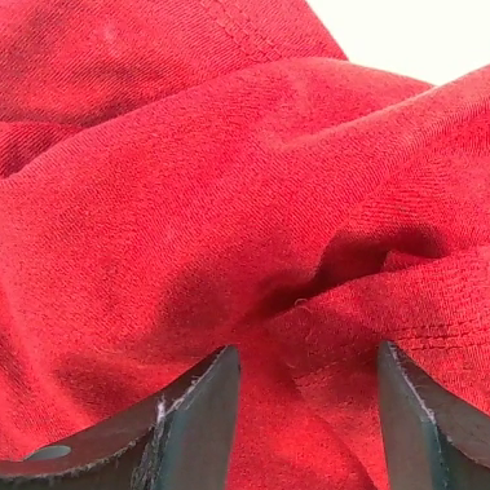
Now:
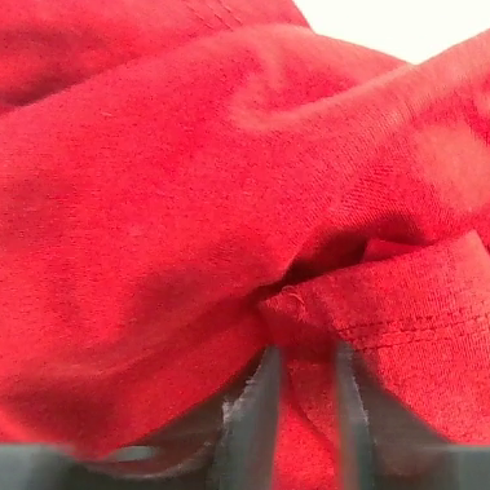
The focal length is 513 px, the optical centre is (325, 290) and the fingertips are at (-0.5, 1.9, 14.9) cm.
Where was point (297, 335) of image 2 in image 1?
[307, 338]
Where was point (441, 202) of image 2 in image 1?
[463, 221]
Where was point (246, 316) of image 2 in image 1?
[271, 316]
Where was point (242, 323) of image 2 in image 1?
[270, 323]
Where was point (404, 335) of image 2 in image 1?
[418, 341]
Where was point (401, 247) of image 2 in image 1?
[417, 259]
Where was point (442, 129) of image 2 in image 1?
[465, 152]
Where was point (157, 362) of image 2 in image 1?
[190, 353]
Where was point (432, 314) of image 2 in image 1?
[444, 323]
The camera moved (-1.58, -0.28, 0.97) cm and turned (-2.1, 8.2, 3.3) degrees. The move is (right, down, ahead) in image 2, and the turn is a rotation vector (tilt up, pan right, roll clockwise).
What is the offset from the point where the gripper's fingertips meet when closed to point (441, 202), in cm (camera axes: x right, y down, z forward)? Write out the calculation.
In image 1: (463, 221)
Lens distortion: small
Without the rotation = (463, 221) rotated by (2.1, -8.2, -3.3) degrees = (383, 198)
Parallax in x = 383 - 441 = -58 px
Pixels from centre = 383 - 325 = 58 px
Depth = (focal length * move right - pixels from centre * move ahead) / parallax = (513 * (-1.58) - 58 * 0.97) / (-58) = (-810.54 - 56.26) / (-58) = -866.8 / (-58) = 14.9 cm
Right of the camera = (x - centre x) * depth / focal length = (441 - 325) * 14.9 / 513 = 3.4 cm
Down from the camera = (y - centre y) * depth / focal length = (202 - 290) * 14.9 / 513 = -2.6 cm
Offset = (right, down, depth) - fingertips = (3.4, -2.6, 14.9) - (-0.5, 1.9, 14.9) = (3.9, -4.5, 0.0) cm
If I closed now, would that point be between the fingertips? no
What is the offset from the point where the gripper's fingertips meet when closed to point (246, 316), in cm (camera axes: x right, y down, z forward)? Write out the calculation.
In image 1: (271, 316)
Lens distortion: small
Without the rotation = (271, 316) rotated by (2.1, -8.2, -3.3) degrees = (196, 303)
Parallax in x = 196 - 246 = -50 px
Pixels from centre = 196 - 325 = -129 px
Depth = (focal length * move right - pixels from centre * move ahead) / parallax = (513 * (-1.58) - (-129) * 0.97) / (-50) = (-810.54 - (-125.13)) / (-50) = -685.41 / (-50) = 13.7 cm
Right of the camera = (x - centre x) * depth / focal length = (246 - 325) * 13.7 / 513 = -2.1 cm
Down from the camera = (y - centre y) * depth / focal length = (316 - 290) * 13.7 / 513 = 0.7 cm
Offset = (right, down, depth) - fingertips = (-2.1, 0.7, 13.7) - (-0.5, 1.9, 14.9) = (-1.6, -1.2, -1.2) cm
If I closed now, would that point be between the fingertips? maybe
